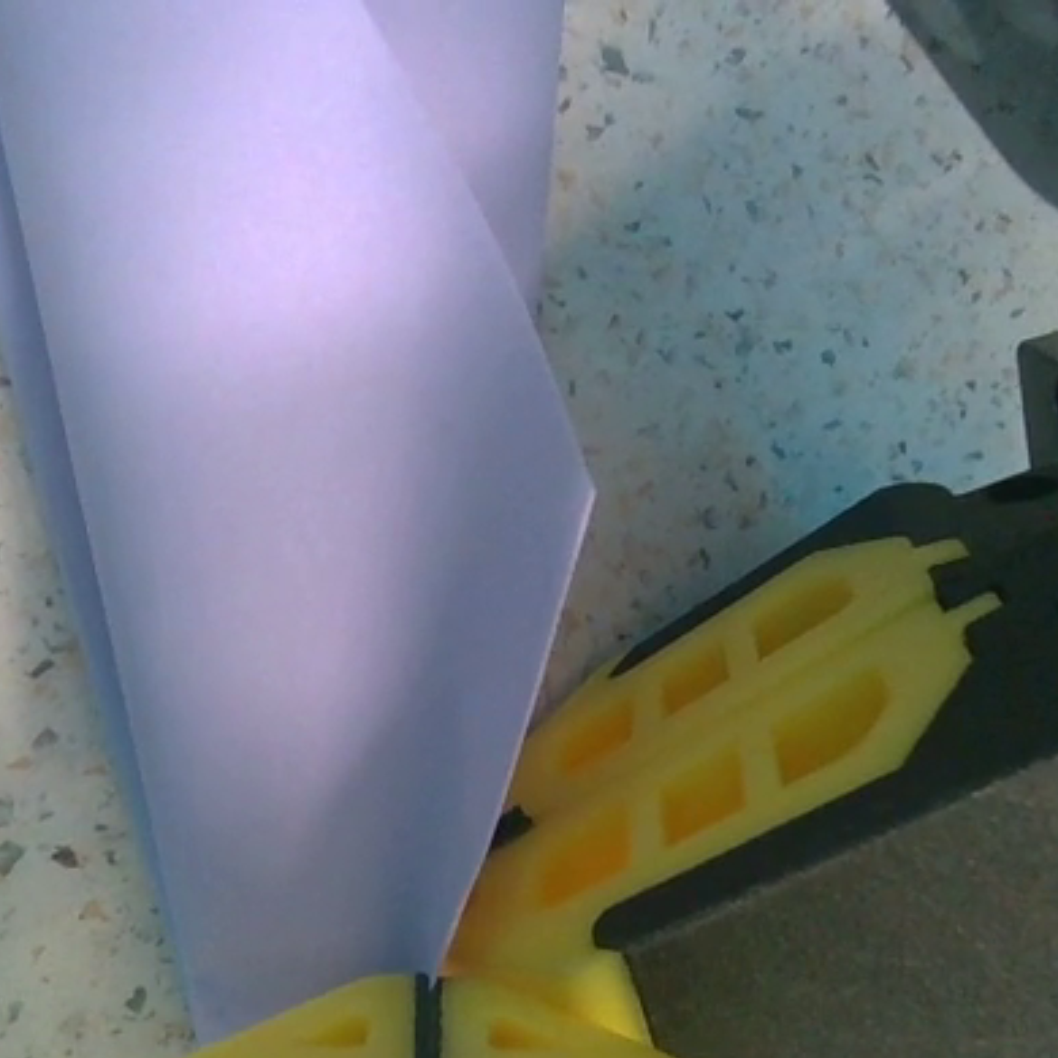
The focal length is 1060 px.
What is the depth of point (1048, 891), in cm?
6.7
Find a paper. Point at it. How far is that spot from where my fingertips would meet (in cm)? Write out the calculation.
Where the fingertips would meet: at (429, 1037), depth ≈ 9.3 cm
Paper: at (248, 215), depth ≈ 10.2 cm
Ahead = object depth - fingertip depth = 10.2 - 9.3 = 0.9 cm
Right of the fingertips ≈ -1.7 cm
Down from the fingertips ≈ -7.6 cm
Straight-line distance = √(ahead² + right² + down²) = √(0.9² + (-1.7)² + (-7.6)²) = 7.8 cm
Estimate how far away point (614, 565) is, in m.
0.130
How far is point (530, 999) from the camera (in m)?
0.083
